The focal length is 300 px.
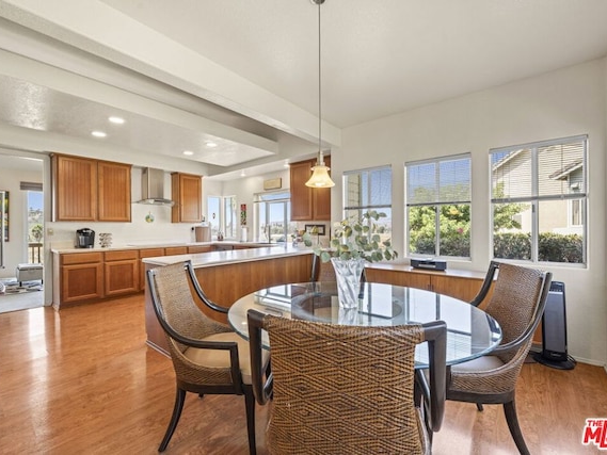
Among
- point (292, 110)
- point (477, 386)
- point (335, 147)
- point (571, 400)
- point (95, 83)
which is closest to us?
point (477, 386)

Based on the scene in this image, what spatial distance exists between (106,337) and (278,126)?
3167 millimetres

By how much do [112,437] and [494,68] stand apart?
4275 mm

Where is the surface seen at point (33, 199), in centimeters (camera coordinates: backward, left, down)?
(-697, 661, -68)

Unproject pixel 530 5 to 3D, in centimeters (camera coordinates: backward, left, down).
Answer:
(-212, -157, -154)

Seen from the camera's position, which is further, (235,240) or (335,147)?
(235,240)

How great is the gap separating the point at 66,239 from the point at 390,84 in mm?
5510

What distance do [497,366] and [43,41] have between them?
3.90 meters

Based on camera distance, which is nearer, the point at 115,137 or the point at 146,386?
the point at 146,386

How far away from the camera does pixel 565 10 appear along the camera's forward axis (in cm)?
218

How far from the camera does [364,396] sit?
0.86 m

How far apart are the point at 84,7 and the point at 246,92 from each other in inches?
57.9

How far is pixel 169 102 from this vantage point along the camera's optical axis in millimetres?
3586

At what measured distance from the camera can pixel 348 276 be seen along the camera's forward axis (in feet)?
6.25

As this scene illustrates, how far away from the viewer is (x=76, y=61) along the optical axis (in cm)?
257

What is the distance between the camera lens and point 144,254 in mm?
5217

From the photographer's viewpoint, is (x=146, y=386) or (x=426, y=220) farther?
(x=426, y=220)

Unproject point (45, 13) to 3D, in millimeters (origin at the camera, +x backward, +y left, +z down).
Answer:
(-1706, 1545, -1282)

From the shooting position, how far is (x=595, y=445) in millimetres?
1777

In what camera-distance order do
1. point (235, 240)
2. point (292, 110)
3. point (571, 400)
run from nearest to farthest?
point (571, 400)
point (292, 110)
point (235, 240)

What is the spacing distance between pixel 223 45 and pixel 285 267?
106 inches

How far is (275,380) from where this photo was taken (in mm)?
931

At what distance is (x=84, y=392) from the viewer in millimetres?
2136
